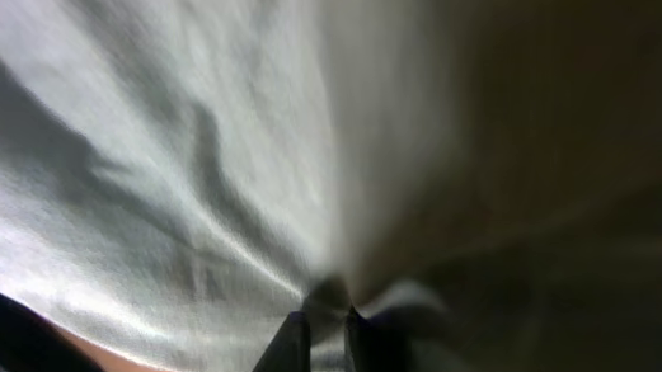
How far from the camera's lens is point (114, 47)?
0.09 metres

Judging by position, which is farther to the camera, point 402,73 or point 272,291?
point 272,291

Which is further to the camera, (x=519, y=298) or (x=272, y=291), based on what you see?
(x=272, y=291)

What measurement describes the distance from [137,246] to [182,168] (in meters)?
0.04

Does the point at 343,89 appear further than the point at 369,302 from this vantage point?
No

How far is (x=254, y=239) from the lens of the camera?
0.320 feet

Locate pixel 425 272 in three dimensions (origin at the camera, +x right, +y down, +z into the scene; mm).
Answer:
(20, 18, 86)

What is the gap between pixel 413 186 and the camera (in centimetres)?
7.7

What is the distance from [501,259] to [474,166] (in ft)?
0.07

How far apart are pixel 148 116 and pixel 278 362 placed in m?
0.06

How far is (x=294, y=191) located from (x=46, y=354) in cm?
27.7

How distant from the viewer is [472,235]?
3.03 inches

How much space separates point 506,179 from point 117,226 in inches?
4.13

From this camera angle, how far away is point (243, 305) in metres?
0.11

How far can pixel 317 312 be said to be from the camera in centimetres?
10.3

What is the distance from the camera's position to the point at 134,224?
0.12 meters

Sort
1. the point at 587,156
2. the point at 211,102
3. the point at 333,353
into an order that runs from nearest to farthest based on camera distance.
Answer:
the point at 587,156 < the point at 211,102 < the point at 333,353

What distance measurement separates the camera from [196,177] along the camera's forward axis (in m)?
0.10

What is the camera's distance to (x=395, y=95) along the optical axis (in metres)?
0.07

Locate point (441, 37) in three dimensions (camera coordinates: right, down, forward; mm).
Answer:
(16, -22, 61)

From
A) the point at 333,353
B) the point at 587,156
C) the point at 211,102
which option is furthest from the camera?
the point at 333,353

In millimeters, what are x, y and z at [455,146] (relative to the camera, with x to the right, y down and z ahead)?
(21, -7, 69)

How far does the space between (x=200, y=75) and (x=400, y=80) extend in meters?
0.04
